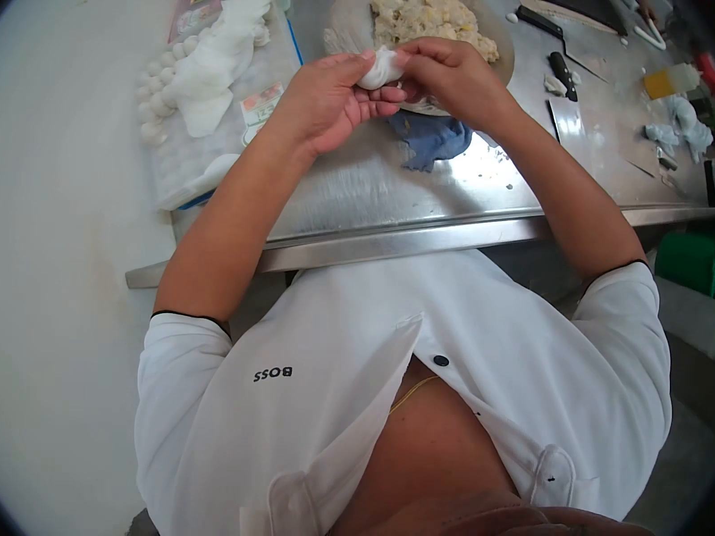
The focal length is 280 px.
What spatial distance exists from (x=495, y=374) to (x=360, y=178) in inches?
14.03

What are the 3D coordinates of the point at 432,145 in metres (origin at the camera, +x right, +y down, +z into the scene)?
(0.123, -0.195, 0.399)

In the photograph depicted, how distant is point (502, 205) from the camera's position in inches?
16.53

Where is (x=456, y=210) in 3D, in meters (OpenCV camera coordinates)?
(0.165, -0.094, 0.427)

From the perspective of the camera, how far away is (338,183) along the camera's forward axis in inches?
16.92

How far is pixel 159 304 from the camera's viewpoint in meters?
0.235

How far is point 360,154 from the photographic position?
16.47 inches

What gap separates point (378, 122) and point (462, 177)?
0.541ft

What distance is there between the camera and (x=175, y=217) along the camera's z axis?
1.497ft

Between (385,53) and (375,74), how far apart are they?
2.6 cm

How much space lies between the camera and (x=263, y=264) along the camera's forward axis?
320 mm

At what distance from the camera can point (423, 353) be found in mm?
182

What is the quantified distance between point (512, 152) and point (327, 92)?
0.614 ft

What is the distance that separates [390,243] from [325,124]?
13.9 cm

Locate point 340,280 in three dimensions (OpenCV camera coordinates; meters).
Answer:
(-0.017, 0.013, 0.279)

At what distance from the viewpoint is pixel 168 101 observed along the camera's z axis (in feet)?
1.002

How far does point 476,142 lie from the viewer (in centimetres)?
40.7
